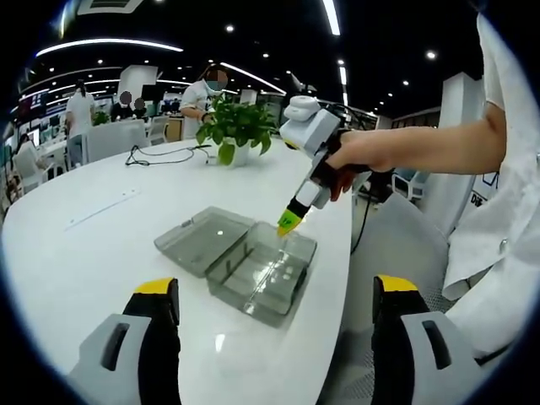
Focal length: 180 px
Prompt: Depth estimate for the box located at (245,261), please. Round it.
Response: 11in

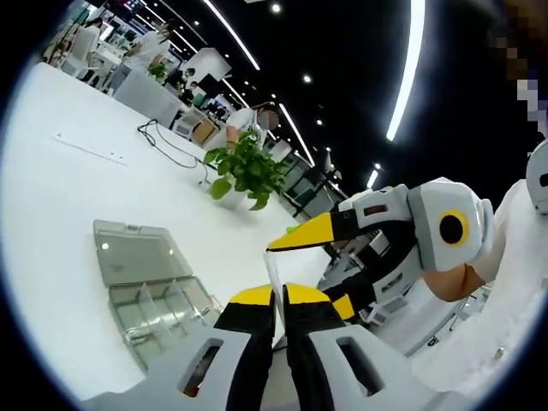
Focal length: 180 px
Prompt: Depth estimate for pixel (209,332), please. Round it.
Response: 2in

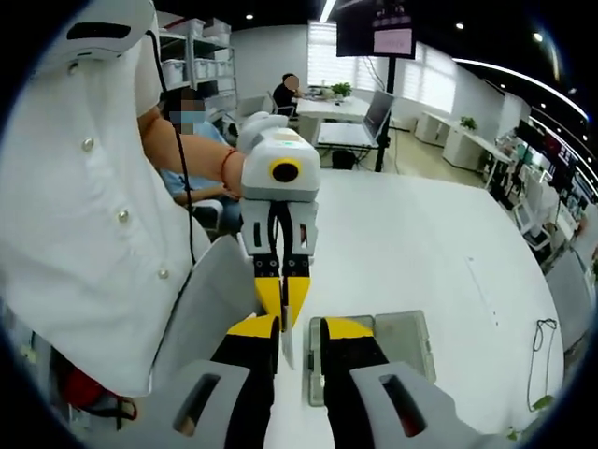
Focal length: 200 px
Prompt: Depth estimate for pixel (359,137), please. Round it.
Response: 32in

